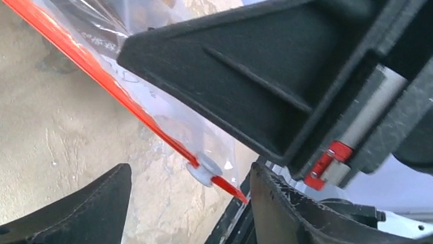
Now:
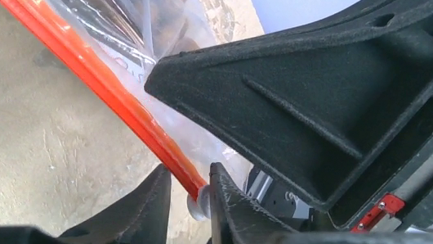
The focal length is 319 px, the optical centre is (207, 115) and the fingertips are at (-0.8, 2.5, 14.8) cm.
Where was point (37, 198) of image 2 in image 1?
[40, 191]
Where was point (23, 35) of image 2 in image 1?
[26, 44]
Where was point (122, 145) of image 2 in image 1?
[120, 144]
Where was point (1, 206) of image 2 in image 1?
[7, 198]
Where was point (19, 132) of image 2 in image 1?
[23, 130]
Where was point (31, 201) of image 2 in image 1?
[35, 193]
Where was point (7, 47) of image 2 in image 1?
[12, 55]
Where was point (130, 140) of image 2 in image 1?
[128, 140]
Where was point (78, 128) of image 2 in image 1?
[78, 128]
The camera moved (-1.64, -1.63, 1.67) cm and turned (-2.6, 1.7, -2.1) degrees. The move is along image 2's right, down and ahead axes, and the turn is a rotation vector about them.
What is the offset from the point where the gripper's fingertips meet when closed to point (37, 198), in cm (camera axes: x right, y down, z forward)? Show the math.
Same point in image 1: (40, 191)
Lens distortion: small
With the camera's turn undone = (40, 191) rotated by (2.6, -1.7, 2.1) degrees = (27, 171)
Disparity in y = 171 - 198 = -27 px
Pixels from centre = 171 - 115 = 56 px
Depth = (focal length * move down - pixels from centre * move ahead) / disparity = (319 * (-1.63) - 56 * 1.67) / (-27) = (-519.97 - 93.52) / (-27) = -613.49 / (-27) = 22.7 cm
Right of the camera ≈ -12.3 cm
Down from the camera ≈ 5.9 cm
Offset = (right, down, depth) - fingertips = (-12.3, 5.9, 22.7) - (-0.8, 2.5, 14.8) = (-11.5, 3.4, 7.9) cm
Would closing now pinch that exact spot? no
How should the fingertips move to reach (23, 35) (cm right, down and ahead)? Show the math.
Same point in image 1: (26, 44)
Lens distortion: small
With the camera's turn undone = (26, 44) rotated by (2.6, -1.7, 2.1) degrees = (14, 20)
Disparity in y = 20 - 35 = -15 px
Pixels from centre = 20 - 115 = -95 px
Depth = (focal length * move down - pixels from centre * move ahead) / disparity = (319 * (-1.63) - (-95) * 1.67) / (-15) = (-519.97 - (-158.65)) / (-15) = -361.32 / (-15) = 24.1 cm
Right of the camera ≈ -14.1 cm
Down from the camera ≈ -6.1 cm
Offset = (right, down, depth) - fingertips = (-14.1, -6.1, 24.1) - (-0.8, 2.5, 14.8) = (-13.3, -8.6, 9.3) cm
Would closing now pinch that exact spot? no
